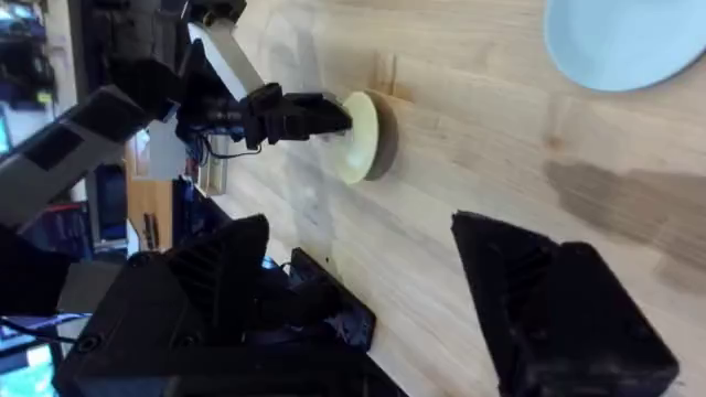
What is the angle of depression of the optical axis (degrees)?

around 40°

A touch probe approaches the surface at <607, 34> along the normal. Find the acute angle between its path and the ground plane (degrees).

around 89°

